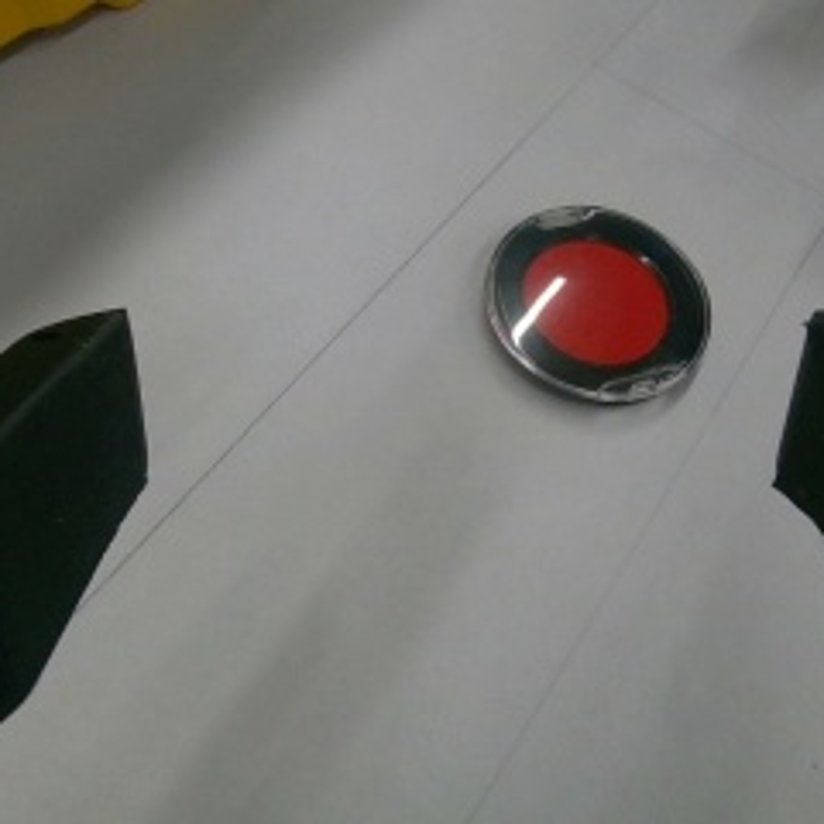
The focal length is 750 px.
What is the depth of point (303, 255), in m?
0.21
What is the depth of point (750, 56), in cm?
26.8
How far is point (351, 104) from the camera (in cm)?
23.7
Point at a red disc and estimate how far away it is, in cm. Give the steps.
Pixel: (599, 317)
Endpoints: (528, 269), (660, 335)
Size in pixels = sqrt((660 - 528)^2 + (335 - 269)^2) = 148 px
Physical size: about 4.0 cm
Depth = focal length * physical size / size in pixels = 750 * 4.0 / 148 = 20.3 cm
